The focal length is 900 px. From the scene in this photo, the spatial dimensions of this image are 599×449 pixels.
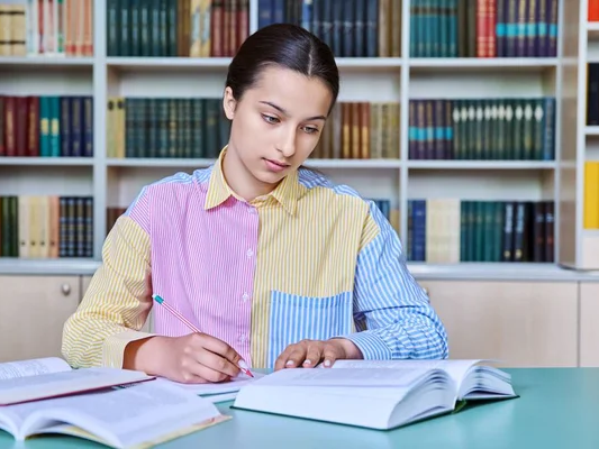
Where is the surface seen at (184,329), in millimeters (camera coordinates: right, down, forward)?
(-217, 199, 1700)

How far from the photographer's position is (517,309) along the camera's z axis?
297cm

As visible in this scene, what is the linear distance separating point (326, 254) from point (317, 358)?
46 cm

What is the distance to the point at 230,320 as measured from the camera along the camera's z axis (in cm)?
168

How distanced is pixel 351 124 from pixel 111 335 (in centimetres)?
189

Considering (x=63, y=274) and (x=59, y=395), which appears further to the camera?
(x=63, y=274)

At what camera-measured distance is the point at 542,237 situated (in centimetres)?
319

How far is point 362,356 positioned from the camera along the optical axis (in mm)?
1424

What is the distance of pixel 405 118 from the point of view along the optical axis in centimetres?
314

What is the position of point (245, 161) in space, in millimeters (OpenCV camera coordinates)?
(-97, -114, 1617)

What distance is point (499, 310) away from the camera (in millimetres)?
2973

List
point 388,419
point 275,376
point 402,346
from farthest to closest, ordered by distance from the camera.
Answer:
1. point 402,346
2. point 275,376
3. point 388,419

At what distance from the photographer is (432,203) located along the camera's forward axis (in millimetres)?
3189

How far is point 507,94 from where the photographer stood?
132 inches

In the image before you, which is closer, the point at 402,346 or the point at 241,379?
the point at 241,379

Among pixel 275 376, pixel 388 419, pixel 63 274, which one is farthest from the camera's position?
pixel 63 274

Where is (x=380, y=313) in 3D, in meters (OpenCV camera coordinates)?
(0.15, 0.17, 1.69)

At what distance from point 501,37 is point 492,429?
2.35 meters

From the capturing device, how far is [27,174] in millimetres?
3382

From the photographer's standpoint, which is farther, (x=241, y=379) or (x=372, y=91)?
(x=372, y=91)

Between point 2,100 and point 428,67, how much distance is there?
153 cm

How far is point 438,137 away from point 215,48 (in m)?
0.85

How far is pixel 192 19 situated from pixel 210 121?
362 millimetres
